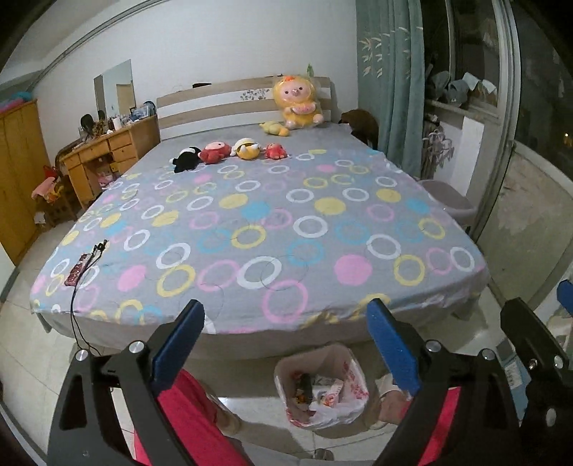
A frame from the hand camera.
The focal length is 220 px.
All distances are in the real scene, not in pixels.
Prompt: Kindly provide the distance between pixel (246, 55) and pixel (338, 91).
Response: Looks like 3.3 feet.

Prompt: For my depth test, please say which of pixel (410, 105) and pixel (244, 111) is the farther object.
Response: Looks like pixel (244, 111).

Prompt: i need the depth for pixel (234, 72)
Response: That's 5.5 feet.

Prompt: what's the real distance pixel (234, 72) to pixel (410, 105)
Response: About 5.4 feet, straight-line.

